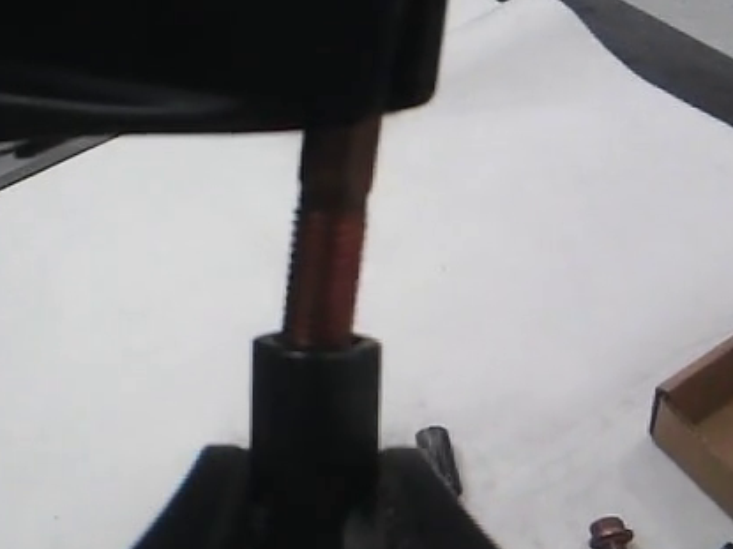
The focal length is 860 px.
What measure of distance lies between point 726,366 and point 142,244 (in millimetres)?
367

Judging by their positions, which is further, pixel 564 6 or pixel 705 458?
pixel 564 6

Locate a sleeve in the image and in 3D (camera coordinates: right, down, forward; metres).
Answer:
[315,449], at (-0.007, 0.022, 0.110)

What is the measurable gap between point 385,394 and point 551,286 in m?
0.119

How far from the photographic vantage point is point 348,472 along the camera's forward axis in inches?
4.37

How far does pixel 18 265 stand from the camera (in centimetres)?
58.6

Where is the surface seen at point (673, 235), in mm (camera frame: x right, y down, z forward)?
(181, -23, 526)

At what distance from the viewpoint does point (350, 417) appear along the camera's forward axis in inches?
4.36

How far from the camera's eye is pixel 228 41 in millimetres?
89

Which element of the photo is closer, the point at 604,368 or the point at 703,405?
the point at 703,405

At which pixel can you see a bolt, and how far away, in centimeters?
[334,235], 10.7 centimeters

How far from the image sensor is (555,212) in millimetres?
551

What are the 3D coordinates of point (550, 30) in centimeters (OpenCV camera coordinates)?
(13.6, -18.2, 65.6)

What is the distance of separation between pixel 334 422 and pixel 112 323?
455mm

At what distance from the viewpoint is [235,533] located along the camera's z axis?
0.095 meters

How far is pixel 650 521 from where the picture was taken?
40.9cm

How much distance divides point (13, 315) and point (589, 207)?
0.375 metres

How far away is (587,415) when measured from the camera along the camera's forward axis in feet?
1.478
